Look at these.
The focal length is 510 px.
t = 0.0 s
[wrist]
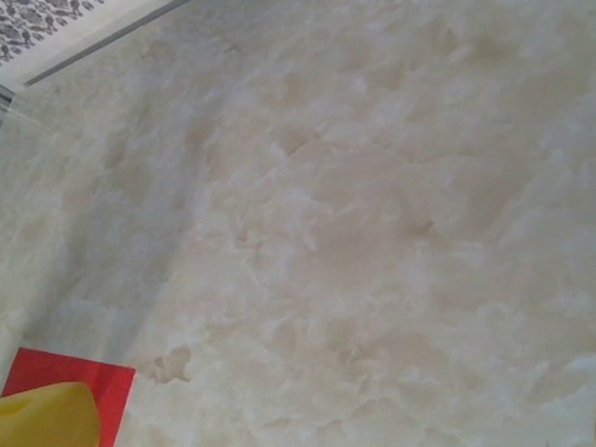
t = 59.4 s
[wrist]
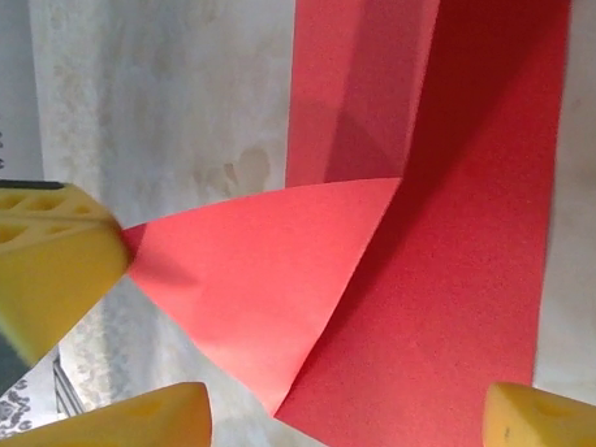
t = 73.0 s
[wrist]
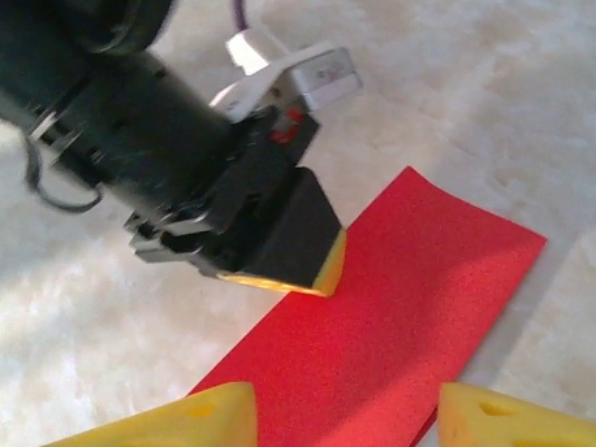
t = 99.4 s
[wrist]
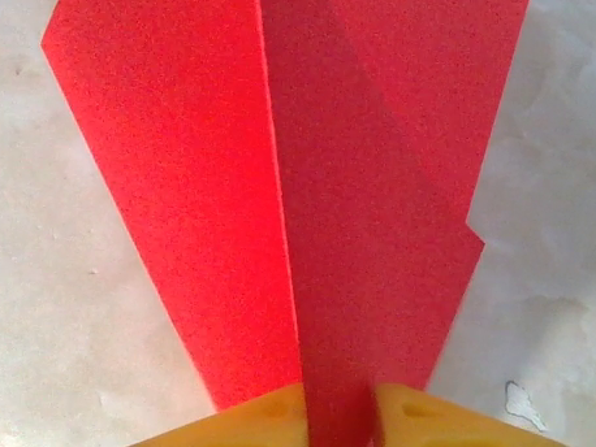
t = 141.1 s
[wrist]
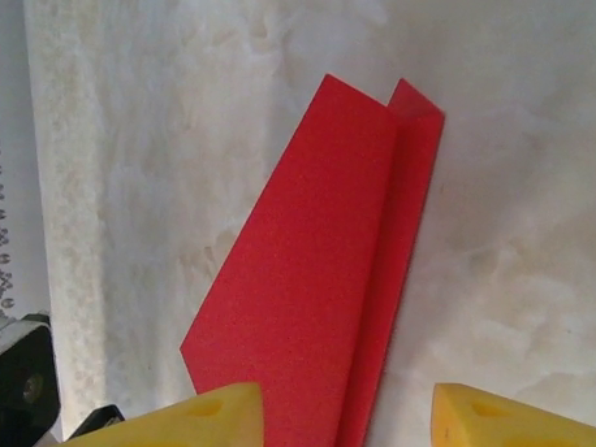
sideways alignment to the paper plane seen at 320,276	Left: 0.7 cm
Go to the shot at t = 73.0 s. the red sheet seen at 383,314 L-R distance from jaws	Right: 2.0 cm
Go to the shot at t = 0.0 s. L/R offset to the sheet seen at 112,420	Left: 18.3 cm
